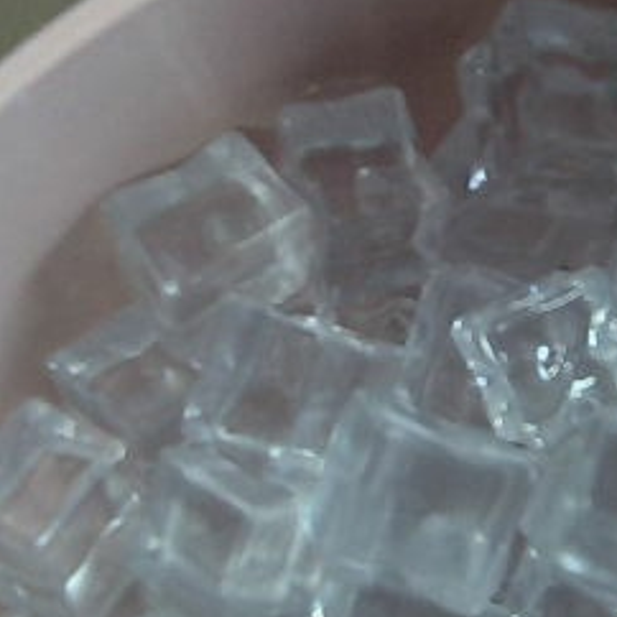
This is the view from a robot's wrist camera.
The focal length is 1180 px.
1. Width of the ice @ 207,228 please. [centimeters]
approx. 2.7 centimeters
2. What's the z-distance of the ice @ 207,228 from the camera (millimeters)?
approx. 170 millimeters
